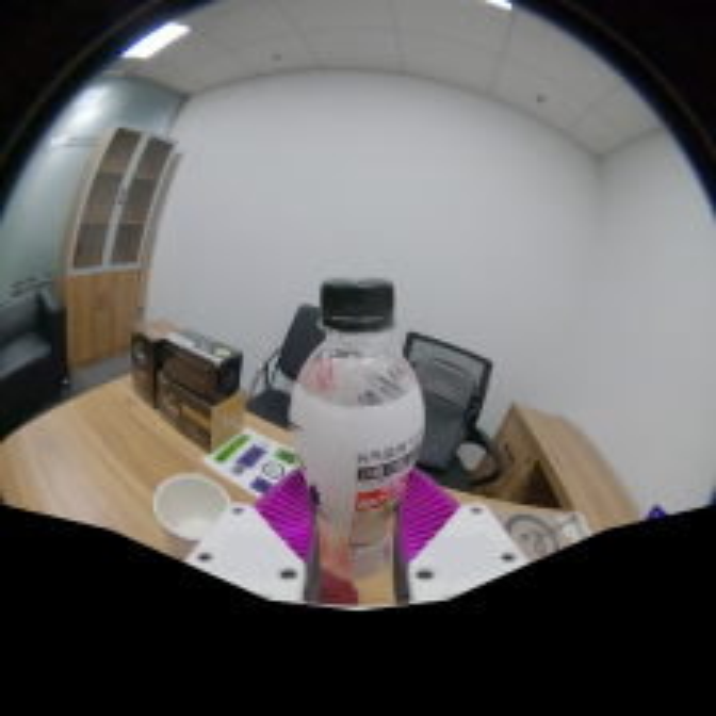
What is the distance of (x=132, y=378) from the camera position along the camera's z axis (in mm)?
438

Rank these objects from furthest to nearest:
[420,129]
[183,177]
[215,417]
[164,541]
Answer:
[183,177] > [420,129] > [215,417] > [164,541]

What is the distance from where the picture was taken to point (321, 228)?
1495 mm

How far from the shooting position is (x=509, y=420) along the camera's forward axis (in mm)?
1135

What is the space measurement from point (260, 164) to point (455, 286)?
58.55 inches

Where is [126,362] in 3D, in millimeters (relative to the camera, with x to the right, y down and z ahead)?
(-1848, 46, 1632)

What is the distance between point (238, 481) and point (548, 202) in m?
1.909

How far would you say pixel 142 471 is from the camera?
297mm

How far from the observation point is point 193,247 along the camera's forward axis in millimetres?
1685

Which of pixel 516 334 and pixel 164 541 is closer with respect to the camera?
pixel 164 541

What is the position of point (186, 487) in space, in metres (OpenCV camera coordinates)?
(-0.197, 0.149, 0.248)

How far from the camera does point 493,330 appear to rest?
144.4cm

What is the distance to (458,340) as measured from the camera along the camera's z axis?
4.921 feet

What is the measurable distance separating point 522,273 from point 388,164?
987 mm

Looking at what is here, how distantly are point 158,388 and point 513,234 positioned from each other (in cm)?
169.3

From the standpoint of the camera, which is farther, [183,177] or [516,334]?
[183,177]

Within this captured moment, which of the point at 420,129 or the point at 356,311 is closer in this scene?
the point at 356,311

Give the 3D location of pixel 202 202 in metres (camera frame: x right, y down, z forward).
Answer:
(-1.150, -1.140, 1.589)

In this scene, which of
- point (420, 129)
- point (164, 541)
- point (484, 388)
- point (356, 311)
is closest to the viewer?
point (356, 311)

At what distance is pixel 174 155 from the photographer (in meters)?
1.425

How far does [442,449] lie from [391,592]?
2.642 ft

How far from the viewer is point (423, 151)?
1.264m

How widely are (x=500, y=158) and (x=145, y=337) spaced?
6.088 feet
